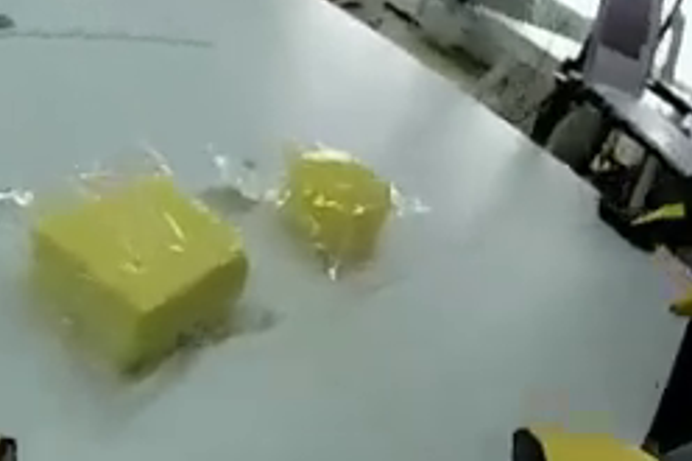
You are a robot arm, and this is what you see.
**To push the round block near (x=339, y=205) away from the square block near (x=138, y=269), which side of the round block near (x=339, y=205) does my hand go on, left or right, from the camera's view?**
Left

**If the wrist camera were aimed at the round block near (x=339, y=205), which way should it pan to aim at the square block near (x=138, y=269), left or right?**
Left

